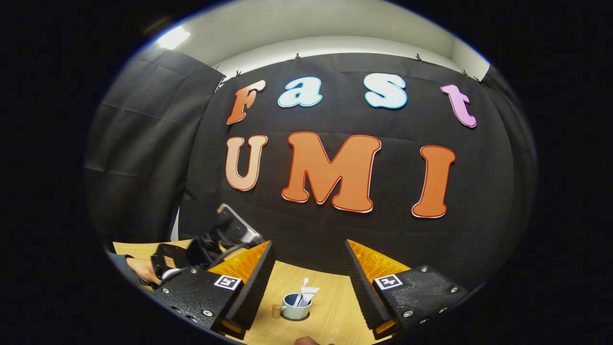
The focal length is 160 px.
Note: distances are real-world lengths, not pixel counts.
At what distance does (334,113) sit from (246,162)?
0.446 metres

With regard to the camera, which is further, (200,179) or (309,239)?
(200,179)

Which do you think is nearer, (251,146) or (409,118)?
(409,118)

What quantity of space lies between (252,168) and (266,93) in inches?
18.11

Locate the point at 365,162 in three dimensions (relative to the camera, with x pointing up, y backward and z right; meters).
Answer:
(0.049, -0.454, 0.178)

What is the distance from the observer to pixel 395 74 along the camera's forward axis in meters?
0.423

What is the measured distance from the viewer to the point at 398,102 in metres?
0.426

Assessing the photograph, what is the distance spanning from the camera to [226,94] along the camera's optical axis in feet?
2.551

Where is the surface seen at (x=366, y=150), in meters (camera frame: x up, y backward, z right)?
(0.095, -0.454, 0.183)

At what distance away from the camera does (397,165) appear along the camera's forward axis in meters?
0.422

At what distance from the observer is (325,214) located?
0.511 meters

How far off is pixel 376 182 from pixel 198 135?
988 millimetres

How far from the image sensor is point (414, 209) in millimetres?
398

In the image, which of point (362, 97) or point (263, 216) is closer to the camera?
point (362, 97)

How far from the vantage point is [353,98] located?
1.631ft

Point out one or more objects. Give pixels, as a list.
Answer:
- toothpaste tube (310,293)
- cup (292,311)
- desktop (331,306)

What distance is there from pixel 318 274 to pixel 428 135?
75.3 centimetres

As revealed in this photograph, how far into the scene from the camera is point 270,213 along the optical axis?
1.967ft
